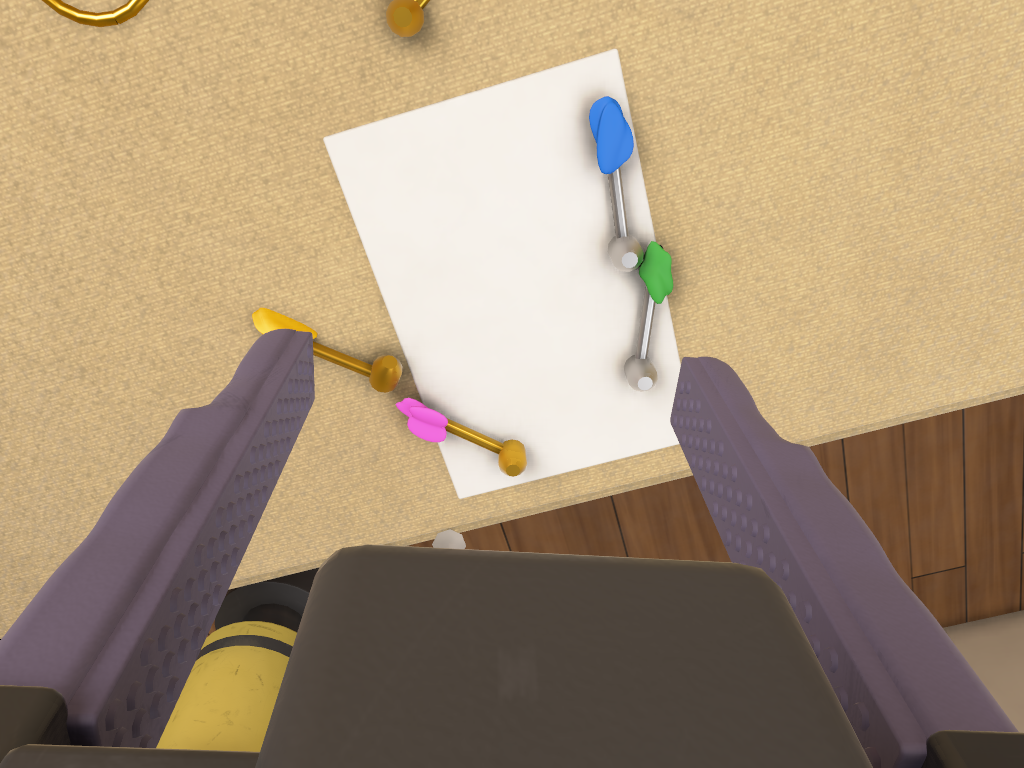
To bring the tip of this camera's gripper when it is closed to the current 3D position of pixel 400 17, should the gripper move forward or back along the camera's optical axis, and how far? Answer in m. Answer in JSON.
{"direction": "forward", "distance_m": 0.234}

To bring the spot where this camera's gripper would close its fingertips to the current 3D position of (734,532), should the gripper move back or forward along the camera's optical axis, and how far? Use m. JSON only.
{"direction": "back", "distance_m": 0.040}

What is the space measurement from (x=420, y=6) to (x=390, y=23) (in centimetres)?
2.2

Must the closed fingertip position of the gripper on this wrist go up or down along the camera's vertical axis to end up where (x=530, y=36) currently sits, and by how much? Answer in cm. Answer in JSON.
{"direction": "up", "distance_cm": 19.6}

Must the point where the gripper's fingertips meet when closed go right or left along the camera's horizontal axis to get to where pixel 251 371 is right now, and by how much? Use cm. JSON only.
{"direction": "left", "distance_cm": 4.6}

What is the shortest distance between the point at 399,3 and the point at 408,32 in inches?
0.58

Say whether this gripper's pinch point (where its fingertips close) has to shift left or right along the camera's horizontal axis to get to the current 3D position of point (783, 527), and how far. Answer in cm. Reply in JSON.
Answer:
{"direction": "right", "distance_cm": 4.3}

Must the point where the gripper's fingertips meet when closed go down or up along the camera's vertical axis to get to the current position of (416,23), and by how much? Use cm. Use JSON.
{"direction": "up", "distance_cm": 19.4}

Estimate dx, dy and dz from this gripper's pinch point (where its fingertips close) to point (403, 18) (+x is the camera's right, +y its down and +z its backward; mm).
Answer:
(-55, -194, -234)

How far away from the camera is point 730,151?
45.8cm

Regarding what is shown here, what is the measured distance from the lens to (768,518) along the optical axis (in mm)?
115

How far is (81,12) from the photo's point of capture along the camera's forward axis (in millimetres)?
414

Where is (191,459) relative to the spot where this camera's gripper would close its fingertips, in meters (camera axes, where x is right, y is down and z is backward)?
(-0.045, 0.013, 0.056)

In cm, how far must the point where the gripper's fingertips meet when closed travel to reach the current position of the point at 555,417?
36.7

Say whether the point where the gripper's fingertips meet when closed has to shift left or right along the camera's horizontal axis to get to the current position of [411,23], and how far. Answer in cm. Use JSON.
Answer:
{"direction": "left", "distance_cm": 5.1}

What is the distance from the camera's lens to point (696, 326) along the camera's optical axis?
0.508 meters

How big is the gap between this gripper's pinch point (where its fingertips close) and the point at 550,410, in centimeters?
36.4

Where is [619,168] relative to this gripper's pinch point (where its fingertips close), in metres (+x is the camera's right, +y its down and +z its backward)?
(0.068, -0.128, -0.283)

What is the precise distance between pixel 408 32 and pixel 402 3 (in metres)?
0.014

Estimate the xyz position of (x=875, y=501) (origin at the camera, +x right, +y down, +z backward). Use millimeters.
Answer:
(705, 228, -1462)
